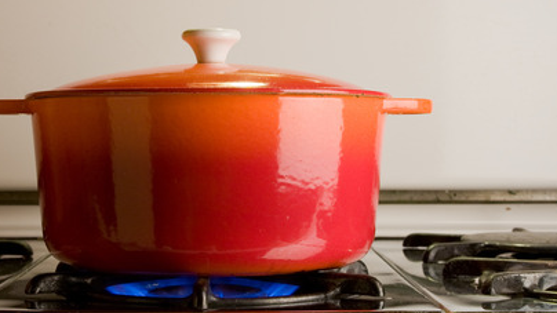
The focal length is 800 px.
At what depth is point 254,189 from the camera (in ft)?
1.88

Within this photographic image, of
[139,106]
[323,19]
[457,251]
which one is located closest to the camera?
[139,106]

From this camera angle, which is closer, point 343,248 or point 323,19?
point 343,248

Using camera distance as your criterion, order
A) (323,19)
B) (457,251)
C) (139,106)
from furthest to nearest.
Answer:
(323,19) → (457,251) → (139,106)

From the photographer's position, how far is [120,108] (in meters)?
0.57

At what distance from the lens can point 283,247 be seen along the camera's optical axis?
1.92 feet

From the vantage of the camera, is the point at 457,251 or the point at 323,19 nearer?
the point at 457,251

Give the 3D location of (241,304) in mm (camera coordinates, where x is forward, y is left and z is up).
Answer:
(544, 25, -100)

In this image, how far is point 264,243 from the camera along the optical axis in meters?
0.58

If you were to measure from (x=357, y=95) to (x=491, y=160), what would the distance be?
438 mm

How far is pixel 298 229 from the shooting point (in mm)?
588

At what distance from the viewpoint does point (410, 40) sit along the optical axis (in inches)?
39.0

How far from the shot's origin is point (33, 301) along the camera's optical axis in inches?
22.3

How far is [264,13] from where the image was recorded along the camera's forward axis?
3.21ft

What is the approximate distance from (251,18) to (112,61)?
18cm

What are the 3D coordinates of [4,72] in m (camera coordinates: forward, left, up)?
(0.96, 0.34, 0.10)

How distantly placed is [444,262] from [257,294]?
0.20 meters

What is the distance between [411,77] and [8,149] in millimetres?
503

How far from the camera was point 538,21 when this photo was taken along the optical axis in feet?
3.27

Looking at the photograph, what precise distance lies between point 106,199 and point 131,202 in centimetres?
2

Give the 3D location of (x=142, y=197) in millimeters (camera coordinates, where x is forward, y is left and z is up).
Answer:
(569, 98, -30)

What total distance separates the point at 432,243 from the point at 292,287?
0.83ft
